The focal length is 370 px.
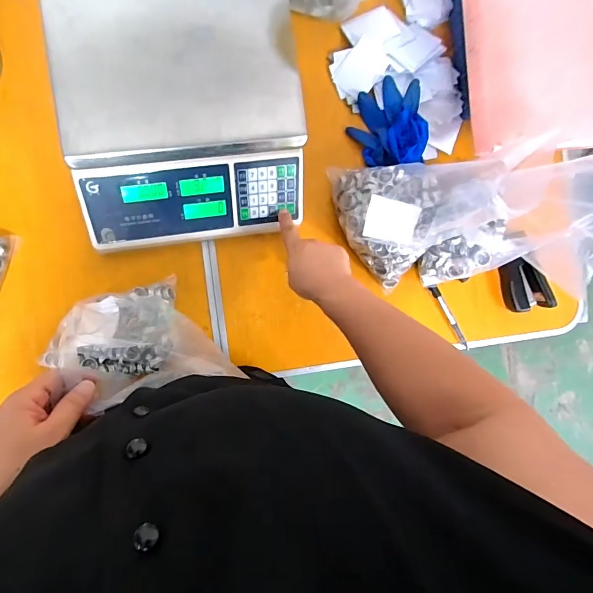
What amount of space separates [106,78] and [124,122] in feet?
0.165

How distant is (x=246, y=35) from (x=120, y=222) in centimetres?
27.1

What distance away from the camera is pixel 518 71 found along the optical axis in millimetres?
535

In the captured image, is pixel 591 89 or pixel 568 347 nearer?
pixel 591 89

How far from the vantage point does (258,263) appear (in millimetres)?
548

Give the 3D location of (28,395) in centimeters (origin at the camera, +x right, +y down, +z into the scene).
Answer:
(-22.3, 8.2, 28.0)

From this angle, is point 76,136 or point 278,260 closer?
point 76,136

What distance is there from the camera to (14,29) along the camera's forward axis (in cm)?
46.3

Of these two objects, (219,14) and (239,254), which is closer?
(219,14)

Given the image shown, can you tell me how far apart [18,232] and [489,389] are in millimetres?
577

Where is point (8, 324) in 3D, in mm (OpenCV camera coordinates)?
(-395, 38, 461)

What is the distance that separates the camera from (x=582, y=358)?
1.527m

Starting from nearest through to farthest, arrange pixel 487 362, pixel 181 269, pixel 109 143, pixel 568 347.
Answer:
pixel 109 143 → pixel 181 269 → pixel 487 362 → pixel 568 347

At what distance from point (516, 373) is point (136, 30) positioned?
59.61 inches

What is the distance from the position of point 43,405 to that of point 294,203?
38.0 centimetres

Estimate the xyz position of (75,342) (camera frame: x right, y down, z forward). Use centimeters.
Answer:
(-19.6, 4.1, 30.4)

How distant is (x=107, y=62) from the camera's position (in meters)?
0.399

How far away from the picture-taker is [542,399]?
4.774ft

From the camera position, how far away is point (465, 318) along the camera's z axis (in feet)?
2.120

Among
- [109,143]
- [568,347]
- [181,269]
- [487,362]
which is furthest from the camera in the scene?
[568,347]

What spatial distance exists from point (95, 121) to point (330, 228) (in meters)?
0.347

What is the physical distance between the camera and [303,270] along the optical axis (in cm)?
45.0

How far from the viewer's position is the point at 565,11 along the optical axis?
53.1cm
